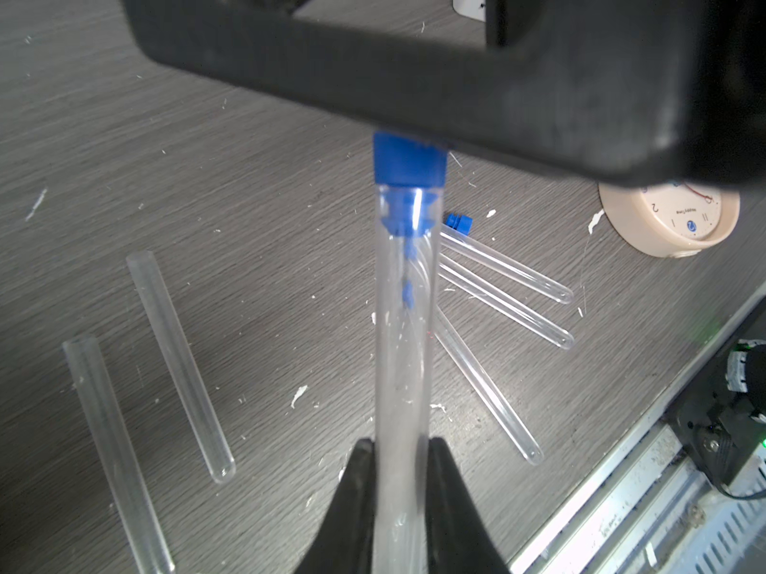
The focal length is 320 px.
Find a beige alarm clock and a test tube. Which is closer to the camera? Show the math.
Beige alarm clock: pixel (671, 220), depth ~ 29.1 cm
Test tube: pixel (142, 261), depth ~ 22.0 cm
Depths: 22.0 < 29.1
Closer to the camera: test tube
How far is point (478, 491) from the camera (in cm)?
23.5
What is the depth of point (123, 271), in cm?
21.6
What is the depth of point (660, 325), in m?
0.30
